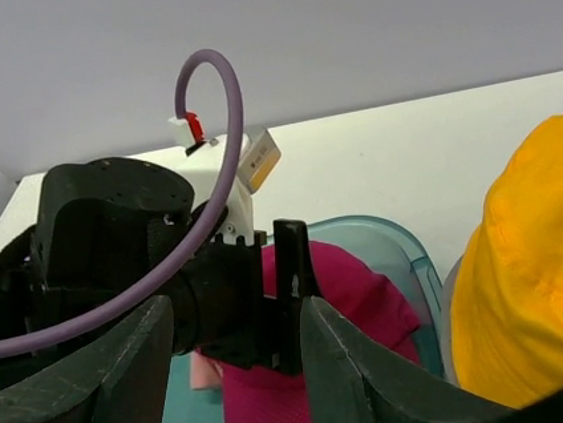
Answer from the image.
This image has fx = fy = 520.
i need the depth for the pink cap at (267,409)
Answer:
0.415 m
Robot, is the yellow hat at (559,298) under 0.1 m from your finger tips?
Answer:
nope
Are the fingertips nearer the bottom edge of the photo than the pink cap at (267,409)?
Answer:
nope
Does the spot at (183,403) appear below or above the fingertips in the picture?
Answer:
below
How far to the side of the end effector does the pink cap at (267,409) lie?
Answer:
right by 0.028 m
